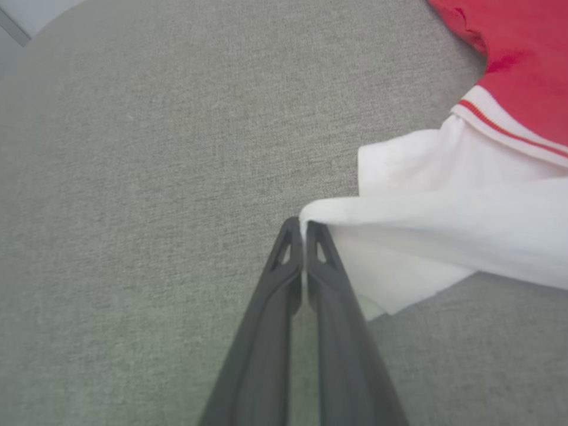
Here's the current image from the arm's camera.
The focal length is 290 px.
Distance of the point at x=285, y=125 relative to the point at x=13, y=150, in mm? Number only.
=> 199
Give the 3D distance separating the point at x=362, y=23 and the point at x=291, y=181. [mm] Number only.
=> 120
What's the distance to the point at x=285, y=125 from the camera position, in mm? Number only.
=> 154
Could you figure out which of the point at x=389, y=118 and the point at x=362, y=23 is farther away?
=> point at x=362, y=23
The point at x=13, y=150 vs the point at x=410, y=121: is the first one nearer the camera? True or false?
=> False
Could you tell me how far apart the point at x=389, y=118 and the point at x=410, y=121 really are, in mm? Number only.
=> 11
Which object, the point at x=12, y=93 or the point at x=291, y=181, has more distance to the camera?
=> point at x=12, y=93
